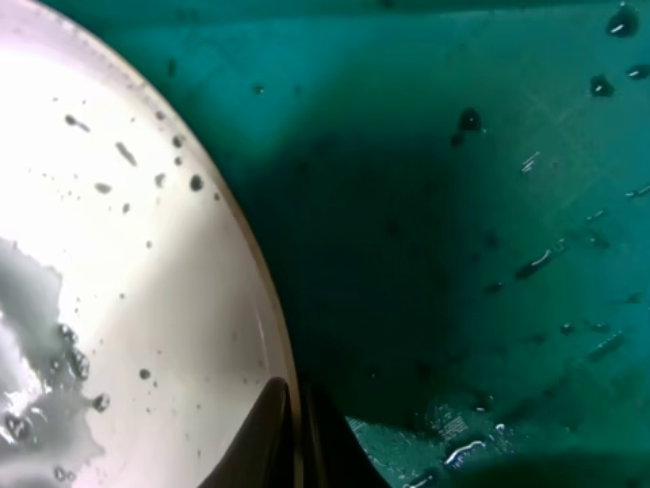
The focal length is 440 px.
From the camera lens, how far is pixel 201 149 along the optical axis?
0.096 metres

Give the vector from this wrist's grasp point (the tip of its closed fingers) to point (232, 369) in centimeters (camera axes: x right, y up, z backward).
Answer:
(-1.5, 0.5, -0.7)

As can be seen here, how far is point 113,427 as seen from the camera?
11.0 centimetres

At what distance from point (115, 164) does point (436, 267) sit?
2.99 inches

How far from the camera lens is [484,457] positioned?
9.3 cm

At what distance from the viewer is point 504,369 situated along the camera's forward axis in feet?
0.295

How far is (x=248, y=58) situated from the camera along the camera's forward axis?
0.089 metres

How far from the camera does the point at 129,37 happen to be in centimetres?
9.4

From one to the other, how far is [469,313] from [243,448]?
2.00 inches

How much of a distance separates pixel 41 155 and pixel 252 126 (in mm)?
56

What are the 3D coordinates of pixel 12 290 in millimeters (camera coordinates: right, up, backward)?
(-83, -12, -111)

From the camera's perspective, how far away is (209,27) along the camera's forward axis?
9.0 cm

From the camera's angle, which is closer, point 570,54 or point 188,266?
point 570,54

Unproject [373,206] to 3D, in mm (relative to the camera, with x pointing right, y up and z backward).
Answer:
(10, 8, -90)

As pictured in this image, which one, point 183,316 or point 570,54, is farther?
point 183,316

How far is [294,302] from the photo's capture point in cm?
9.6

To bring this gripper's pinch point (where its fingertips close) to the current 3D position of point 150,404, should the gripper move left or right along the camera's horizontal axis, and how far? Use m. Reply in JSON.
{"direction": "left", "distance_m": 0.037}

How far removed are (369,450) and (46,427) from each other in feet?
0.287

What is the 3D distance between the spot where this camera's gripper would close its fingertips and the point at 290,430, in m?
0.013

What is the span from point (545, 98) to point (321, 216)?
0.046m

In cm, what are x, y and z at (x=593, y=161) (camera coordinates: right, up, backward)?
(4.8, 1.5, -8.1)

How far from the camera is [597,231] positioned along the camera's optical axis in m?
0.083

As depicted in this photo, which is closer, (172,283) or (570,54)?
(570,54)

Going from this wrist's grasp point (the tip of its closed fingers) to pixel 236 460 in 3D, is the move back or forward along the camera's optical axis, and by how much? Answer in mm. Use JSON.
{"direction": "back", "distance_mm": 35}
